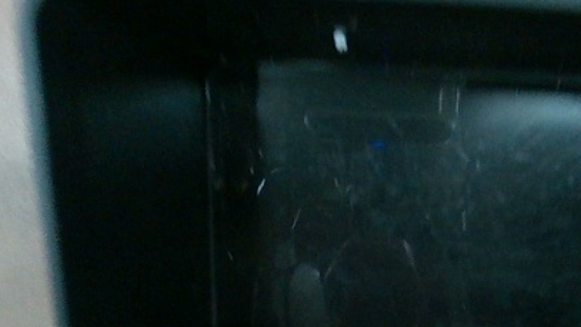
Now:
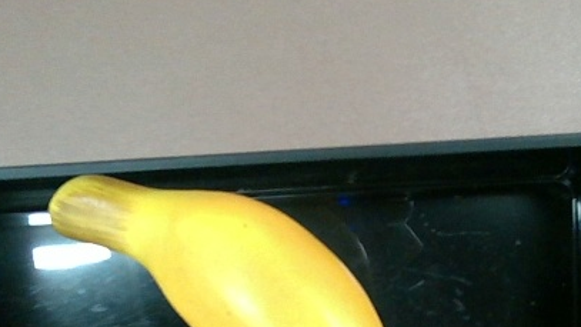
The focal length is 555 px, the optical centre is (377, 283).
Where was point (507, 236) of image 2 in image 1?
out of view
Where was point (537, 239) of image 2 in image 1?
out of view
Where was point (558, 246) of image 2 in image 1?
out of view
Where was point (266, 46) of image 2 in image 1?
out of view
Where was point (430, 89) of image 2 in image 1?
out of view
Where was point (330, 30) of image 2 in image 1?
out of view
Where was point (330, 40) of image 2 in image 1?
out of view
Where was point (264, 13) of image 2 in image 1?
out of view
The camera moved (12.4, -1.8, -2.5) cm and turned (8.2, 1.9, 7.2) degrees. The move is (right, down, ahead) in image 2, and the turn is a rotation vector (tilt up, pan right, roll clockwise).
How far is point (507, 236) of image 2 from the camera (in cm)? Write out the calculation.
Same point in image 1: out of view, so can't triangulate
Estimated depth ≈ 25.5 cm
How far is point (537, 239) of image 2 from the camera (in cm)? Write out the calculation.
Same point in image 1: out of view, so can't triangulate
Estimated depth ≈ 25.5 cm
